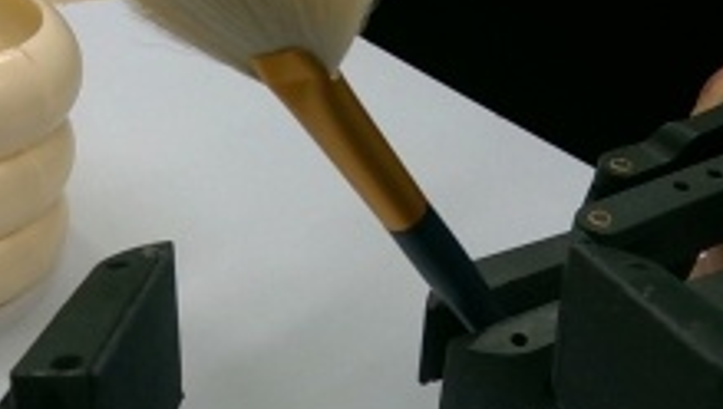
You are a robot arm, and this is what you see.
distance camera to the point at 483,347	12.5 centimetres
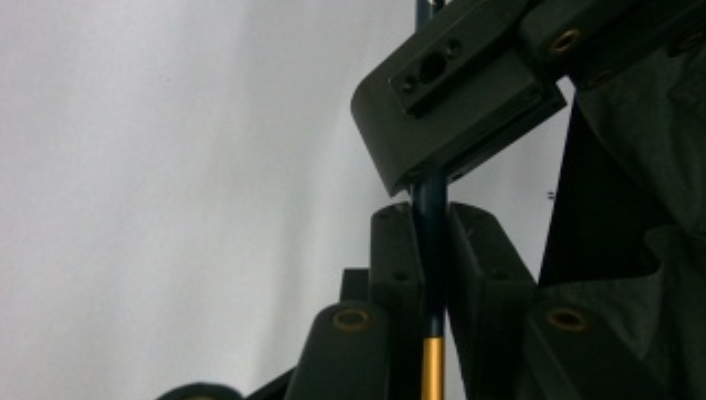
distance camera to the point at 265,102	15.3 centimetres
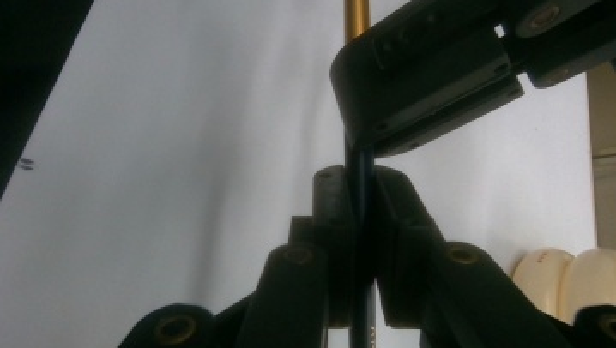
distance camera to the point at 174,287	11.8 centimetres
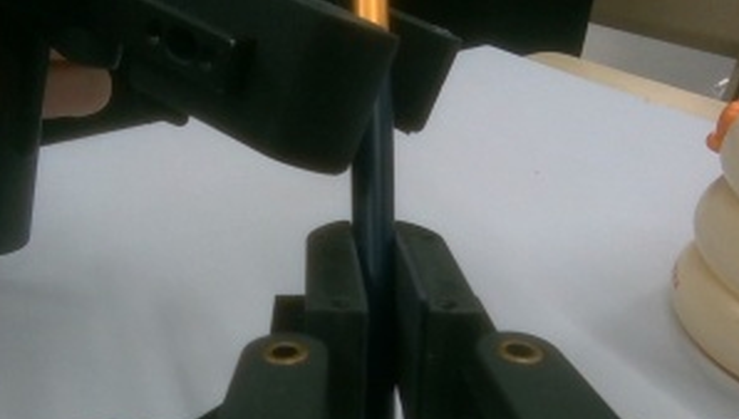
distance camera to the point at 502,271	28.2 centimetres
